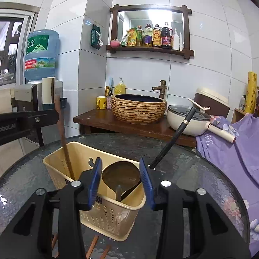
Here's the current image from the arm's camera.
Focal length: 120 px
closest to lens, the caddy at (114, 216) or the spot at (204, 146): caddy at (114, 216)
front-most of the spot at (125, 109), the ladle at (122, 177): ladle at (122, 177)
distance the caddy at (114, 216) to the ladle at (122, 177) (mm): 53
